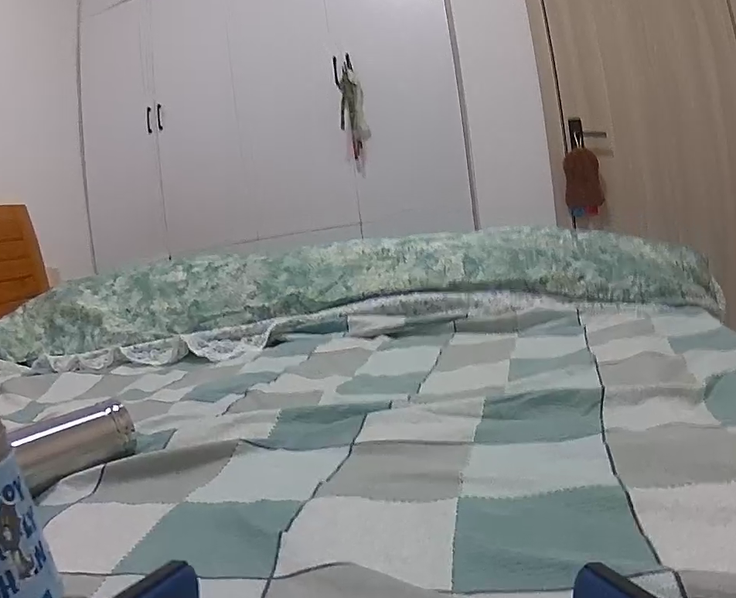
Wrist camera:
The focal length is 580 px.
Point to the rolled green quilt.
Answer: <386, 275>
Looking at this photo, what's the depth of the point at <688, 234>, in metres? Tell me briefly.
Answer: It's about 1.97 m away.
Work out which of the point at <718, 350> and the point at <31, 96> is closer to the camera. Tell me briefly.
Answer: The point at <718, 350> is nearer the lens.
